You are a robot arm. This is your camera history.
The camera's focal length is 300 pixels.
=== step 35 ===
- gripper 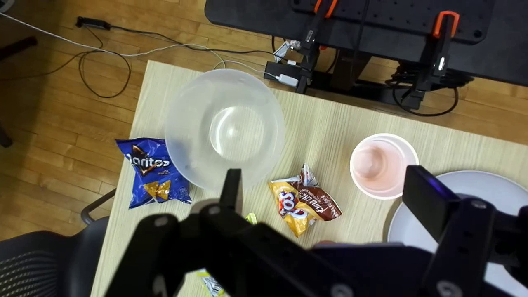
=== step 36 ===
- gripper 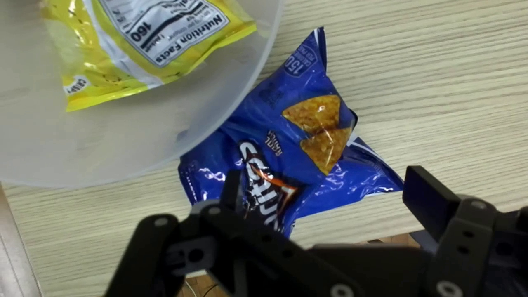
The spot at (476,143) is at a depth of 25.2 centimetres.
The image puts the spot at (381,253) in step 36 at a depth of 9.4 centimetres.
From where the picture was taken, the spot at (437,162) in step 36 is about 25.3 centimetres away.
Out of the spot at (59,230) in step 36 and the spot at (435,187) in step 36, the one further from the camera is the spot at (59,230) in step 36.
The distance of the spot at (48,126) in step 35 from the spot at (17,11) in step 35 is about 63.6 centimetres.
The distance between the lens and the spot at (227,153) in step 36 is 18.9 centimetres.
